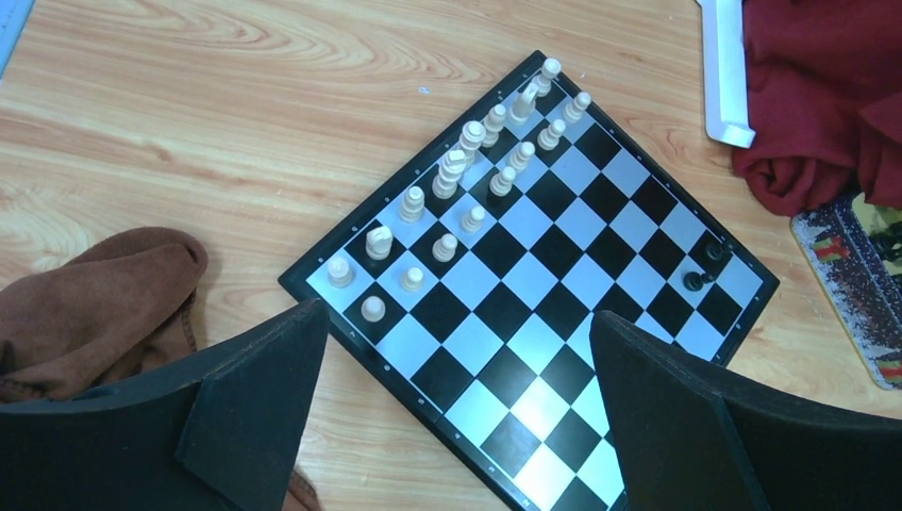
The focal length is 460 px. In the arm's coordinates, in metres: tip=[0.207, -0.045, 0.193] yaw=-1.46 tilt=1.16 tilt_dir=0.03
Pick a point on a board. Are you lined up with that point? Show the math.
Board: pixel (590, 242)
Spot straight below the gripper: (411, 354)
Error right in the image ≈ 0.134 m
Error up in the image ≈ 0.089 m
Image right, in the arm's axes = (cos(yaw), sin(yaw)) = (cos(-1.46), sin(-1.46)) = (0.111, -0.994)
Image up, in the arm's axes = (-sin(yaw), cos(yaw)) = (0.994, 0.111)
Move = error right × image right + error up × image up = 0.134 × (0.111, -0.994) + 0.089 × (0.994, 0.111) = (0.103, -0.123) m
Goal = tip + move = (0.207, -0.045) + (0.103, -0.123) = (0.310, -0.168) m
Length of the move = √(0.103² + (-0.123)²) = 0.160 m
Lined up (within 0.02 m)? 0.160 ≥ 0.02, so no
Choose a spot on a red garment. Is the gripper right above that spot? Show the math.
Red garment: pixel (821, 43)
Spot straight below the gripper: (411, 354)
Error right in the image ≈ 0.305 m
Error up in the image ≈ 0.246 m
Image right, in the arm's axes = (cos(yaw), sin(yaw)) = (cos(-1.46), sin(-1.46)) = (0.111, -0.994)
Image up, in the arm's axes = (-sin(yaw), cos(yaw)) = (0.994, 0.111)
Move = error right × image right + error up × image up = 0.305 × (0.111, -0.994) + 0.246 × (0.994, 0.111) = (0.278, -0.276) m
Goal = tip + move = (0.207, -0.045) + (0.278, -0.276) = (0.485, -0.321) m
Length of the move = √(0.278² + (-0.276)²) = 0.392 m
Lined up (within 0.02 m)? 0.392 ≥ 0.02, so no
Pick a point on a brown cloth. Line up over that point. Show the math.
Brown cloth: pixel (95, 322)
Spot straight below the gripper: (411, 354)
Error right in the image ≈ -0.185 m
Error up in the image ≈ 0.011 m
Image right, in the arm's axes = (cos(yaw), sin(yaw)) = (cos(-1.46), sin(-1.46)) = (0.111, -0.994)
Image up, in the arm's axes = (-sin(yaw), cos(yaw)) = (0.994, 0.111)
Move = error right × image right + error up × image up = -0.185 × (0.111, -0.994) + 0.011 × (0.994, 0.111) = (-0.010, 0.185) m
Goal = tip + move = (0.207, -0.045) + (-0.010, 0.185) = (0.197, 0.140) m
Length of the move = √((-0.010)² + 0.185²) = 0.185 m
Lined up already (within 0.02 m)? 0.185 ≥ 0.02, so no
